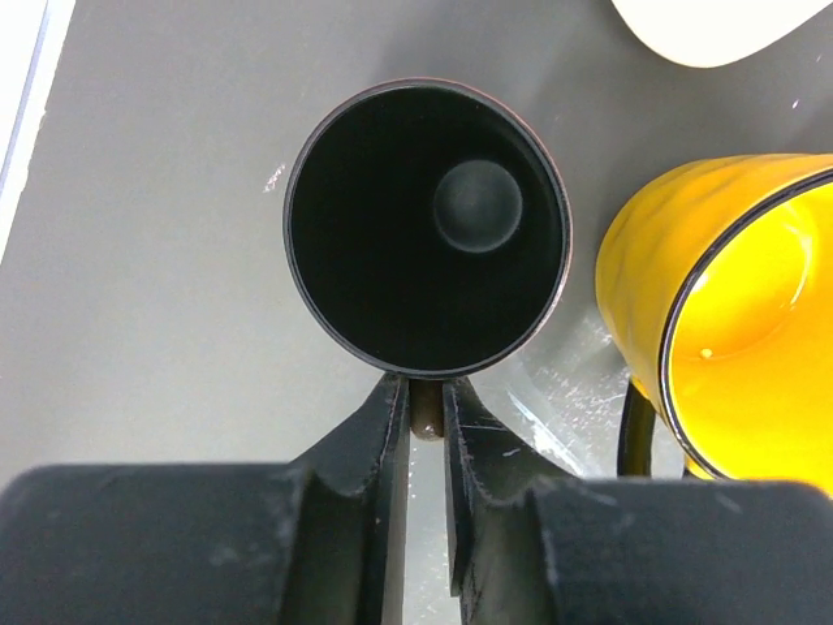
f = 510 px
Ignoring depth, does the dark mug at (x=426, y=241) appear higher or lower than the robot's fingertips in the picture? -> The dark mug at (x=426, y=241) is higher in the picture.
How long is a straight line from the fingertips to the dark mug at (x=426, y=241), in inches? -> 2.1 inches in a straight line.
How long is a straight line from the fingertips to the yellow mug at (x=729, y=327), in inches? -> 5.2 inches in a straight line.
